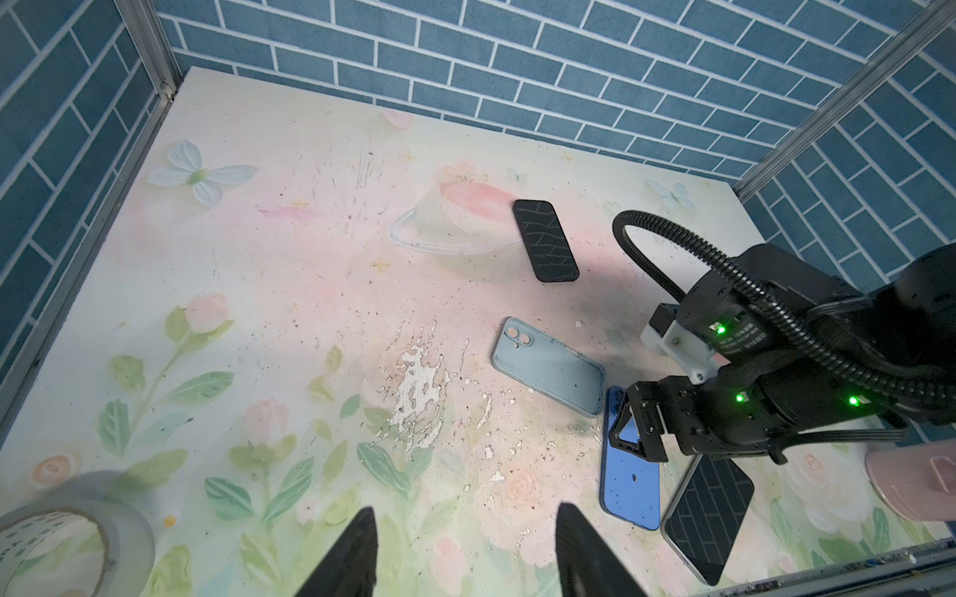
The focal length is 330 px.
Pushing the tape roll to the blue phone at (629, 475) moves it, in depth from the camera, farther
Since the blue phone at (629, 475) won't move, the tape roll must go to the right in the image to meet it.
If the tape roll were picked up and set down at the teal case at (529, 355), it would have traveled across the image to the right.
